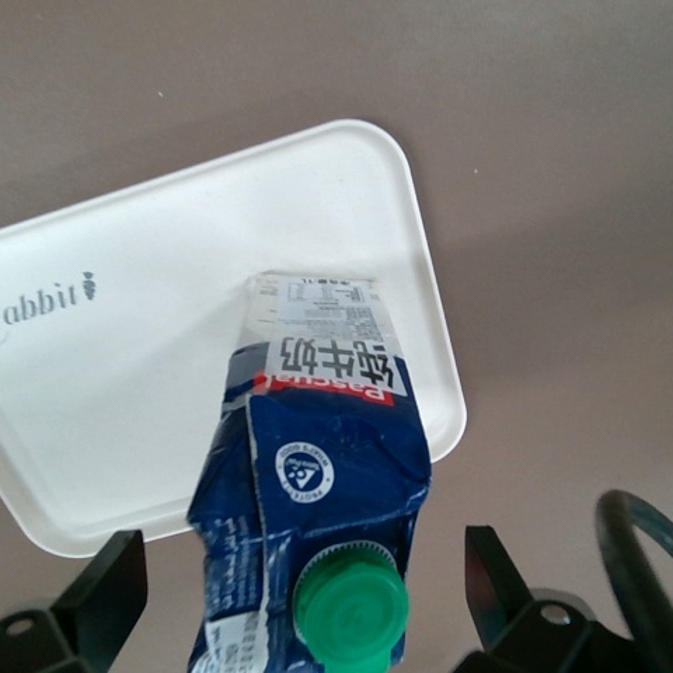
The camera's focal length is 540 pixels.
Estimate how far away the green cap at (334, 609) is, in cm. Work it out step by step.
Real size: about 3.1 cm
Endpoints: (295, 609), (408, 609)
Apparent size = 408 - 295 = 113 px
Distance = focal length * real size / apparent size = 540 * 3.1 / 113 = 14.8 cm
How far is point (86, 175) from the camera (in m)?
0.29
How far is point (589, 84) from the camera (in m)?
0.29
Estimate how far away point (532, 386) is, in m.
0.36
